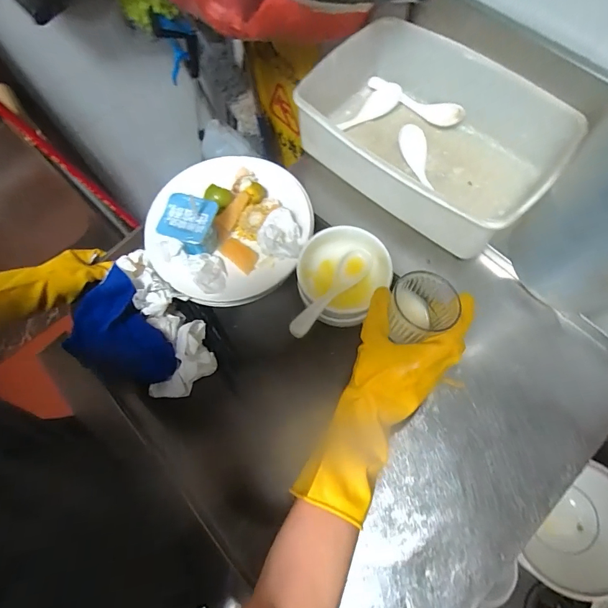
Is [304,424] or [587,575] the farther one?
[587,575]

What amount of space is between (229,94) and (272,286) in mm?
726

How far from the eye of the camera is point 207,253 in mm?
496

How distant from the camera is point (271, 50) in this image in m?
0.830

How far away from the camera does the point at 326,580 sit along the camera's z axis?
0.316 metres

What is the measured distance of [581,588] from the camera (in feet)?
1.838

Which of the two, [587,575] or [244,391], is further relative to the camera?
[587,575]

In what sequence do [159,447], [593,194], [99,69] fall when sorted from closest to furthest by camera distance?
1. [593,194]
2. [159,447]
3. [99,69]

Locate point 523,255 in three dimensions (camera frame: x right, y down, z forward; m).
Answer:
(0.287, -0.063, 0.487)

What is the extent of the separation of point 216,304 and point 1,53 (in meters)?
0.739

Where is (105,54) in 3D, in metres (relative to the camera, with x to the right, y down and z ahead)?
(-0.477, -0.601, 0.897)

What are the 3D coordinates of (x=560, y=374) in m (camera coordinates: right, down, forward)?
(0.323, 0.089, 0.469)

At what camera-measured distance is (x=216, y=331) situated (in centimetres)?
51.1

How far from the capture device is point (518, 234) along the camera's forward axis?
1.584ft

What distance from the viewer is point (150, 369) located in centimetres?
47.2

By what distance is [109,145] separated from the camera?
1.147 meters

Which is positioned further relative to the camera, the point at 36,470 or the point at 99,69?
the point at 99,69

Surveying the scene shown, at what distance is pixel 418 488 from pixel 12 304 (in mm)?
529

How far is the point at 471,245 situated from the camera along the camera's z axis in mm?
477

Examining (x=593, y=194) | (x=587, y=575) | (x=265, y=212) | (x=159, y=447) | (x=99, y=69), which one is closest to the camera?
(x=593, y=194)

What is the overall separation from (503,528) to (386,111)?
23.96 inches

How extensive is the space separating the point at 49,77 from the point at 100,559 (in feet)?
3.561

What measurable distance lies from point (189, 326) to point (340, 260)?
21.3 centimetres
